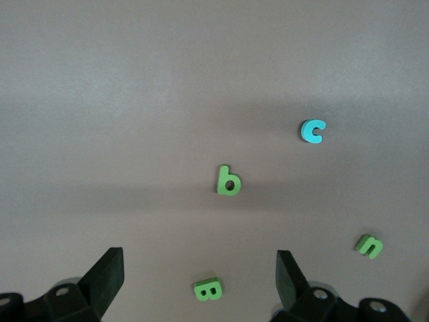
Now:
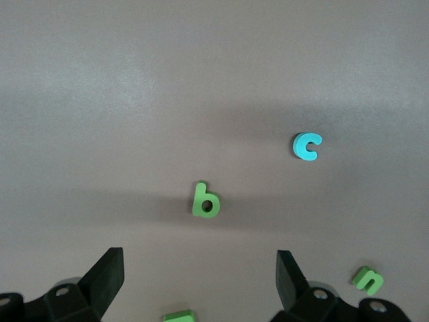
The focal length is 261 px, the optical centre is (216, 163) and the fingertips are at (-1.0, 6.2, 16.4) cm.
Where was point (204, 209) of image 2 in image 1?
[227, 188]
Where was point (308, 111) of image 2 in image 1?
[312, 101]
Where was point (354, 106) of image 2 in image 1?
[352, 95]
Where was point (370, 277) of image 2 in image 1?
[371, 243]
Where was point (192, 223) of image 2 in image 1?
[216, 200]
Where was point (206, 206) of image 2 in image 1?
[229, 186]
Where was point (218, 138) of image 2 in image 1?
[237, 127]
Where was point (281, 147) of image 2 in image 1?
[291, 132]
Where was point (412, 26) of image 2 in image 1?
[399, 25]
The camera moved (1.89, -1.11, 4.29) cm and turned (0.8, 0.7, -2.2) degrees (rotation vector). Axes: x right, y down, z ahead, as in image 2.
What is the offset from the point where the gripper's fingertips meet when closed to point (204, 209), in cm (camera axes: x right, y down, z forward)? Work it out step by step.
Same point in image 1: (227, 188)
Lens distortion: small
Corrected for the turn = (227, 188) rotated by (-0.8, -0.7, 2.2) degrees = (223, 192)
Parallax in x = 223 - 204 = 19 px
Pixels from centre = 223 - 216 = 7 px
Depth = (focal length * move right - pixels from centre * move ahead) / parallax = (261 * 1.89 - 7 * 4.29) / 19 = (493.29 - 30.03) / 19 = 463.26 / 19 = 24.4 cm
Right of the camera = (x - centre x) * depth / focal length = (204 - 216) * 24.4 / 261 = -1.1 cm
Down from the camera = (y - centre y) * depth / focal length = (209 - 163) * 24.4 / 261 = 4.3 cm
From the fingertips = (right, down, depth) - fingertips = (-1.1, 4.3, 24.4) - (-1.0, 6.2, 16.4) = (-0.1, -1.9, 8.0) cm
Between the fingers? no
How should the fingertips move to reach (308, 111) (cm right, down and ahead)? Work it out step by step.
Same point in image 1: (312, 101)
Lens distortion: small
Corrected for the turn = (312, 101) rotated by (-0.8, -0.7, 2.2) degrees = (310, 109)
Parallax in x = 310 - 308 = 2 px, too small to triangulate
Depth by eye: about 23.3 cm
Right of the camera = (x - centre x) * depth / focal length = (308 - 216) * 23.3 / 261 = 8.2 cm
Down from the camera = (y - centre y) * depth / focal length = (111 - 163) * 23.3 / 261 = -4.6 cm
From the fingertips = (right, down, depth) - fingertips = (8.2, -4.6, 23.3) - (-1.0, 6.2, 16.4) = (9.2, -10.8, 6.9) cm
Between the fingers? no
